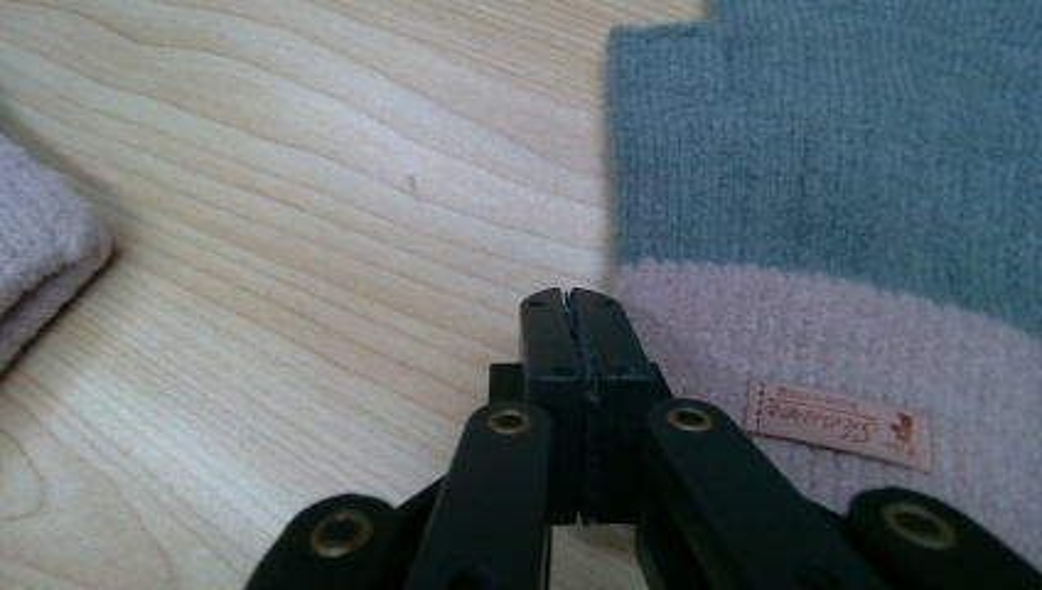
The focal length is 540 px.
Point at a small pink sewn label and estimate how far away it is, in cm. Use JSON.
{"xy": [826, 419], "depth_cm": 8.9}
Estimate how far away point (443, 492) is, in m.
0.057
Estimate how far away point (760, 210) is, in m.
0.124
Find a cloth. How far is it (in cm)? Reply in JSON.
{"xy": [826, 124], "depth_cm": 12.7}
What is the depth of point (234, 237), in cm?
13.2
